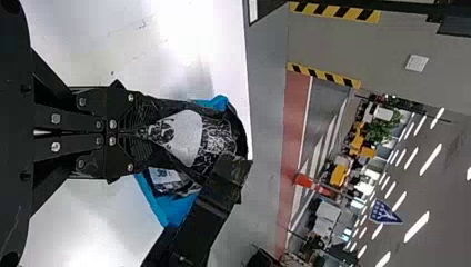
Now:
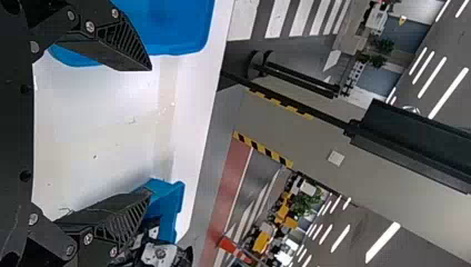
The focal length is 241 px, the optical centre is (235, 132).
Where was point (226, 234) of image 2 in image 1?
[300, 171]
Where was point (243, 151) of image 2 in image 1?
[302, 85]
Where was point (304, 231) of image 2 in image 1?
[385, 159]
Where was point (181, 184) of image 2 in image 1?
[224, 97]
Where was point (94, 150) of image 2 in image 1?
[107, 66]
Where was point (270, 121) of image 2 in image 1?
[326, 41]
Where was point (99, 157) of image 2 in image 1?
[117, 74]
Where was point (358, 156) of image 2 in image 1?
[449, 52]
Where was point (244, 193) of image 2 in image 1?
[311, 128]
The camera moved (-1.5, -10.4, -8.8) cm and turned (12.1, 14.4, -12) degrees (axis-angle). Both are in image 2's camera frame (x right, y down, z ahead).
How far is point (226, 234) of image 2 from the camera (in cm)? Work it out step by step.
In image 1: (300, 171)
Lens distortion: small
With the camera's turn undone = (300, 171) rotated by (-12.1, -14.4, 12) degrees = (225, 231)
Parallax in y = 231 - 234 = -3 px, too small to triangulate
Depth ~ 511.9 cm
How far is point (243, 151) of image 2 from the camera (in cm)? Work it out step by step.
In image 1: (302, 85)
Lens distortion: small
With the camera's turn undone = (302, 85) rotated by (-12.1, -14.4, 12) degrees = (242, 145)
Parallax in y = 145 - 151 = -6 px, too small to triangulate
Depth ~ 359.5 cm
